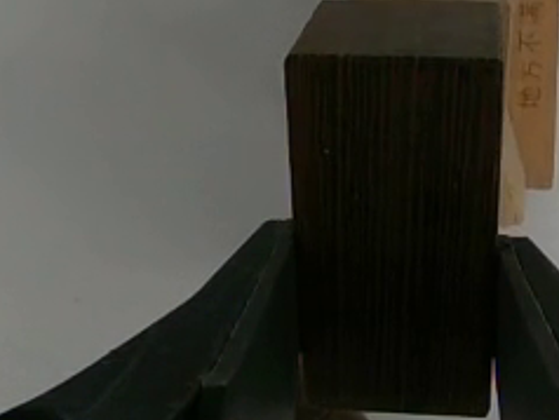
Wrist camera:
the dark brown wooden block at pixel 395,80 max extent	0.064 m
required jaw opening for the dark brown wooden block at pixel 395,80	0.029 m
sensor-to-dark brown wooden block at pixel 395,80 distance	0.126 m
